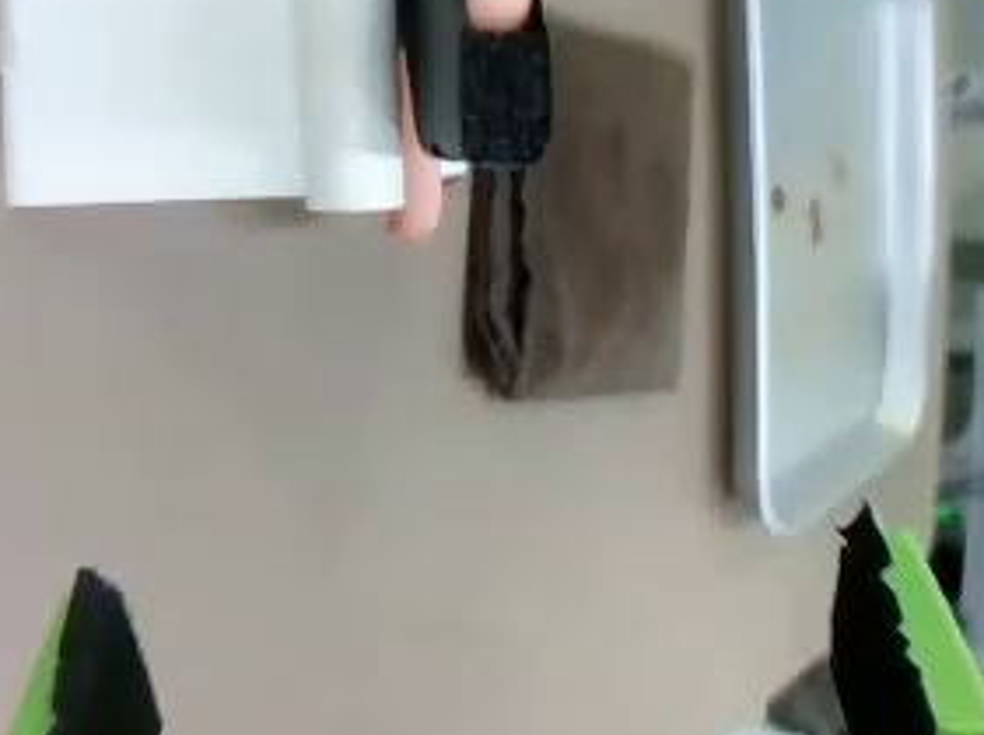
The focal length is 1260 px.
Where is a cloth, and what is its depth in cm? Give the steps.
Location: (579, 232)
Edge pixels: (569, 397), (590, 30)
Span in the image = √((590 - 569)² + (397 - 30)²) = 368 px
True span ≈ 16.2 cm
Depth = focal length · true span / span in the image = 1260 · 16.2 / 368 = 55.5 cm
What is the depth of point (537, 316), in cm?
51.9
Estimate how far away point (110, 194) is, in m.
0.336
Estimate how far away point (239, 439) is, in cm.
41.2
